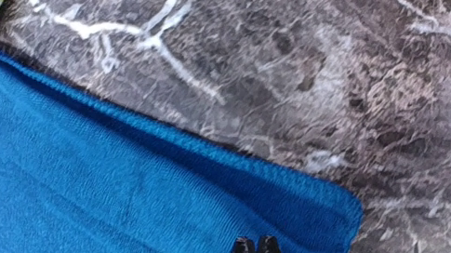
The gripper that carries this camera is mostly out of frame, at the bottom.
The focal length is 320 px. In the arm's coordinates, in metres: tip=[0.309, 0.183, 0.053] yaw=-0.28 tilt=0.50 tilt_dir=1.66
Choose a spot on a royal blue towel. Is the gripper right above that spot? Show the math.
Royal blue towel: pixel (99, 207)
Where the gripper would land: (272, 208)
Error right in the picture ≈ -0.088 m
Error up in the picture ≈ -0.008 m
Picture right, in the arm's axes = (cos(yaw), sin(yaw)) = (cos(-0.28), sin(-0.28)) = (0.961, -0.276)
Picture up, in the arm's axes = (-sin(yaw), cos(yaw)) = (0.276, 0.961)
Move = error right · picture right + error up · picture up = -0.088 · (0.961, -0.276) + (-0.008) · (0.276, 0.961) = (-0.087, 0.017) m
Target = tip + move = (0.309, 0.183) + (-0.087, 0.017) = (0.222, 0.200) m
Distance to move = √((-0.087)² + 0.017²) = 0.089 m
Lined up (within 0.02 m)? 0.089 ≥ 0.02, so no
